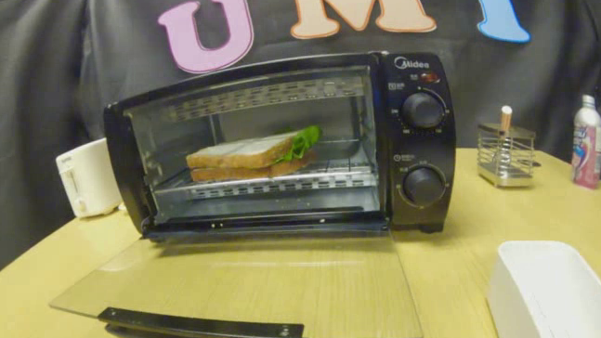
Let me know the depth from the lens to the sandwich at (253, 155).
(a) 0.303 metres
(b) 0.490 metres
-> a
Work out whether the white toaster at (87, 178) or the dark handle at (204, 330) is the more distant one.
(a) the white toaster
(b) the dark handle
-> a
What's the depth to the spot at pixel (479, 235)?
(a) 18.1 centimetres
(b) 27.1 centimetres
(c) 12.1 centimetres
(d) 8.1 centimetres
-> b
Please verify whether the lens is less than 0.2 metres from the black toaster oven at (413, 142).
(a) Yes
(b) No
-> b
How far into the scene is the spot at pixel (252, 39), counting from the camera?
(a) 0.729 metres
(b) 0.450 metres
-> a
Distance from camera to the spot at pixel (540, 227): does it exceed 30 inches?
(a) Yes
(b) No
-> b
